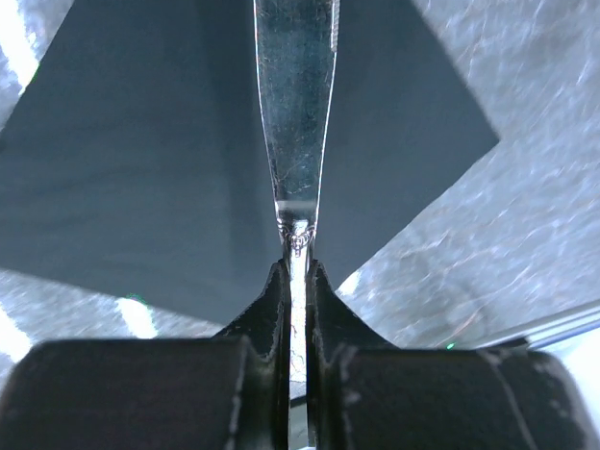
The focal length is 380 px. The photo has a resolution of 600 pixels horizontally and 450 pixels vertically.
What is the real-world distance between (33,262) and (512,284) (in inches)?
14.75

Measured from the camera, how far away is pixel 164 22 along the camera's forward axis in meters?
0.128

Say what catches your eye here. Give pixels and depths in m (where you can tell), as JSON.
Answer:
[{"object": "paper napkin", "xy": [136, 186], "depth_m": 0.163}, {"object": "slim metal utensil", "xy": [297, 118]}]

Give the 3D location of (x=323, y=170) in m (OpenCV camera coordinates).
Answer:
(0.012, -0.027, 0.191)

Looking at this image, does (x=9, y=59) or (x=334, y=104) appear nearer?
(x=9, y=59)

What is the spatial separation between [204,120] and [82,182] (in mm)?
56

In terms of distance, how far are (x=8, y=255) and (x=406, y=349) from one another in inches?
7.49

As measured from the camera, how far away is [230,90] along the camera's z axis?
150 mm

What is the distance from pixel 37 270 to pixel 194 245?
7.2 cm

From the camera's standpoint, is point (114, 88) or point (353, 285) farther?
point (353, 285)

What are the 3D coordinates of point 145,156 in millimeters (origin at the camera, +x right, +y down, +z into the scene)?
(-64, -28, 156)

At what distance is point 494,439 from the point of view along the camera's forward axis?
0.029 m

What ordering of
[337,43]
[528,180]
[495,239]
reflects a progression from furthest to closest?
[495,239]
[528,180]
[337,43]

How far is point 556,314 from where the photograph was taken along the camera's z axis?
1.491 ft

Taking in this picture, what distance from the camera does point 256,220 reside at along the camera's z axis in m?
0.198

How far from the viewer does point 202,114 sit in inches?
6.01

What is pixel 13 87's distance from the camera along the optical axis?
126 millimetres

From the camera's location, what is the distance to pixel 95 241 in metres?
0.175
